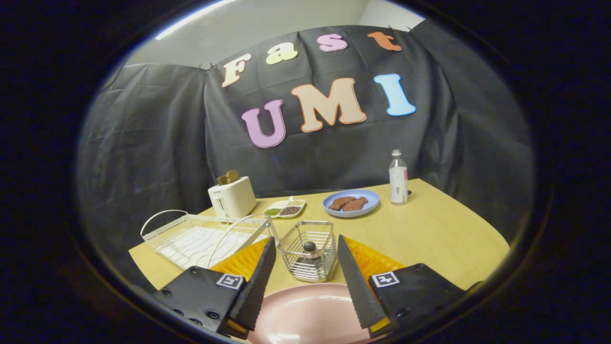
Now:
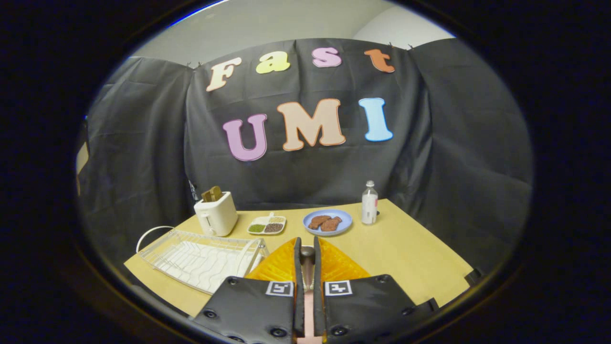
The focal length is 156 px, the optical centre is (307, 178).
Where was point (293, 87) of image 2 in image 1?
[304, 72]
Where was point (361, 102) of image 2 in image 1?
[376, 79]
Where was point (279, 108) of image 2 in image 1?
[294, 91]
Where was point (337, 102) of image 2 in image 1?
[351, 80]
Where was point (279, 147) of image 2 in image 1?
[297, 130]
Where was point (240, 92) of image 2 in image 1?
[254, 83]
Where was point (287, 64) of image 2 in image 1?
[295, 52]
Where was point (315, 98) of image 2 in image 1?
[328, 79]
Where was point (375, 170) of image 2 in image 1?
[402, 146]
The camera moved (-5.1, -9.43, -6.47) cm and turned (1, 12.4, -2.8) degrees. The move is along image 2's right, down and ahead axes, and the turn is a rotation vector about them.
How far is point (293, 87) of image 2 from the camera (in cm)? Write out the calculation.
Match in image 1: (304, 72)
Lens distortion: too large to triangulate
Depth by eye ≈ 78.1 cm
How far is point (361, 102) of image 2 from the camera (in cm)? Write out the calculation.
Match in image 1: (376, 79)
Lens distortion: too large to triangulate
Depth by eye ≈ 77.5 cm
